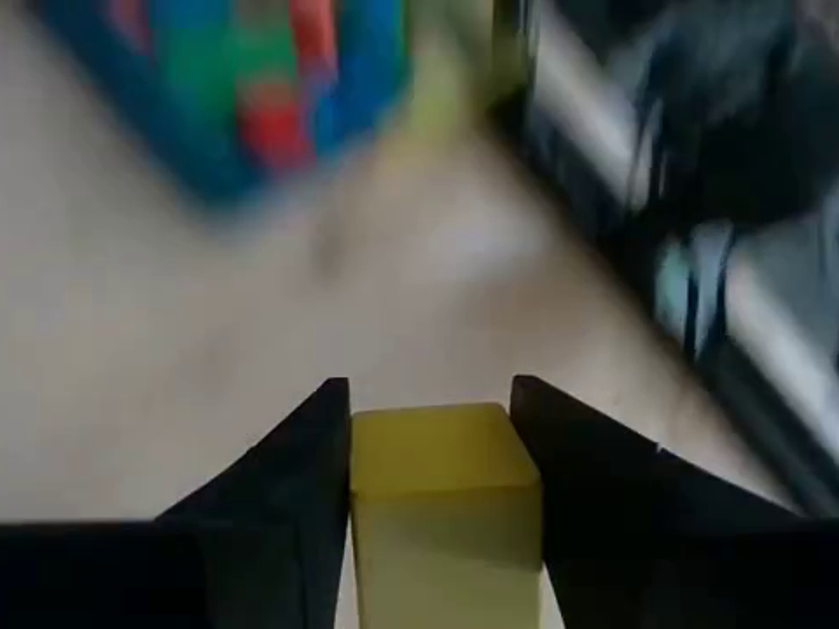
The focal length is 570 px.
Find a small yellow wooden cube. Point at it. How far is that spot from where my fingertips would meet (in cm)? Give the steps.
Where the fingertips would meet: at (422, 412), depth: about 10.9 cm
Small yellow wooden cube: at (444, 493), depth: about 8.4 cm
Ahead = object depth - fingertip depth = 8.4 - 10.9 = -2.5 cm
Right of the fingertips: about 0.1 cm
Down from the fingertips: about 0.8 cm
Distance = sqrt(ahead^2 + right^2 + down^2) = sqrt((-2.5)^2 + 0.1^2 + 0.8^2) = 2.6 cm
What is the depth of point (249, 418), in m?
0.254
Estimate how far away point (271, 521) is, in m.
0.058
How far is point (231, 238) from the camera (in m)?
0.281
